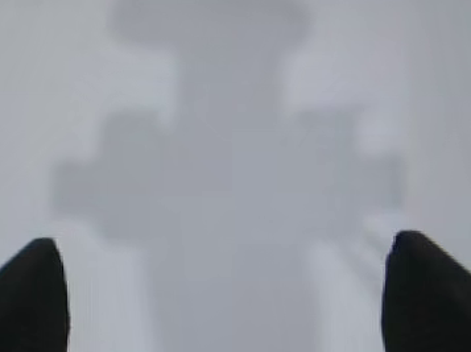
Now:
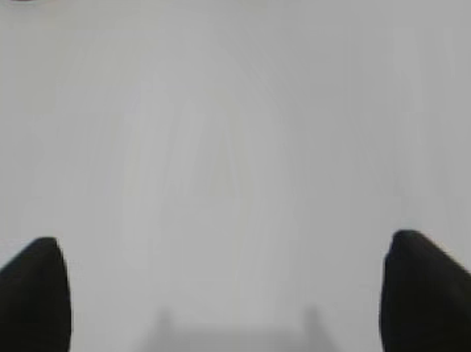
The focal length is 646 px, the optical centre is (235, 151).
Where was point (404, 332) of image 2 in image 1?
on the gripper
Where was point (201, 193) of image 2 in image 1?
out of view
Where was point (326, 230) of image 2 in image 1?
out of view
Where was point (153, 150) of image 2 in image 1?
out of view
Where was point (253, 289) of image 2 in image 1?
out of view
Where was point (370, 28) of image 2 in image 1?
out of view
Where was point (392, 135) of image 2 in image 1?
out of view
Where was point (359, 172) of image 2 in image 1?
out of view
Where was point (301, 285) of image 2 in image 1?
out of view
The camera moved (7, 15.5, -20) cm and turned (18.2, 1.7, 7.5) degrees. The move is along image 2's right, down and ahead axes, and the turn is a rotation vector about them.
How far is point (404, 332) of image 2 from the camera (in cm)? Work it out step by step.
Same point in image 1: it moves with the camera, so can't triangulate
Depth by eye ≈ 10.9 cm
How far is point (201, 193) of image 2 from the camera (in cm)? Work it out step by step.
Same point in image 1: out of view, so can't triangulate
Depth by eye ≈ 32.1 cm
